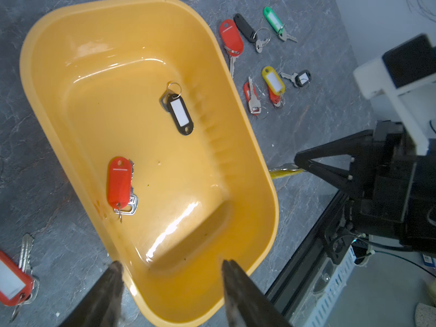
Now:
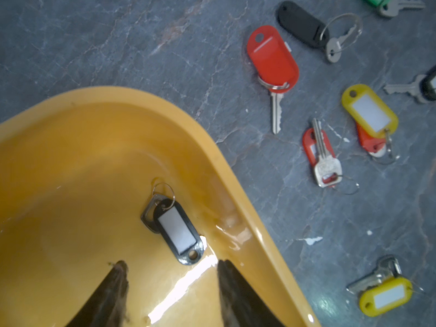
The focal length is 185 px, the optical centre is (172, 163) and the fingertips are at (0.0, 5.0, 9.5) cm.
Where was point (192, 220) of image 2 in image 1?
[188, 109]
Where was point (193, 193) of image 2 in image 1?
[193, 89]
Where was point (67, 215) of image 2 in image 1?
[116, 88]
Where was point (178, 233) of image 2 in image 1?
[180, 114]
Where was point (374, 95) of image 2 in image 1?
[276, 73]
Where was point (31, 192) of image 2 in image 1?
[98, 64]
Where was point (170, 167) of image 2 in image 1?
[179, 75]
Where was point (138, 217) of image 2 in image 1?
[158, 100]
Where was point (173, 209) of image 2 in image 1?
[179, 99]
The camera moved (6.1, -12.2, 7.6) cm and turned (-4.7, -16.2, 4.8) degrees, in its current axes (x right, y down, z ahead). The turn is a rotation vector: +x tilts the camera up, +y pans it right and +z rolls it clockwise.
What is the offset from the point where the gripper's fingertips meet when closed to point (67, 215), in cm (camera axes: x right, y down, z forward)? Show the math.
In image 1: (116, 88)
Lens distortion: small
Corrected for the turn = (116, 88) rotated by (4.7, 16.2, -4.8) degrees = (162, 77)
Shift in y = 77 − 215 = -138 px
Pixels from centre = 77 − 163 = -86 px
Depth = (focal length × move down − pixels from centre × move ahead) ÷ shift = (185 × (-12.2) − (-86) × 7.6) ÷ (-138) = (-2257 − (-653.6)) ÷ (-138) = -1603.4 ÷ (-138) = 11.6 cm
Right of the camera ≈ -6.6 cm
Down from the camera ≈ 3.1 cm
Offset = (right, down, depth) − fingertips = (-6.6, 3.1, 11.6) − (0.0, 5.0, 9.5) = (-6.6, -1.9, 2.1) cm
Would the fingertips close on that exact spot? no
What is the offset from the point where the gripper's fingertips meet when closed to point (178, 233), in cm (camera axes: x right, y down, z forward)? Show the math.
In image 1: (180, 114)
Lens distortion: small, but non-square pixels can throw off triangulation
Estimated depth ≈ 13.0 cm
Right of the camera ≈ 0.4 cm
Down from the camera ≈ 4.6 cm
Offset = (right, down, depth) − fingertips = (0.4, 4.6, 13.0) − (0.0, 5.0, 9.5) = (0.4, -0.4, 3.5) cm
Would the fingertips close on that exact spot? no
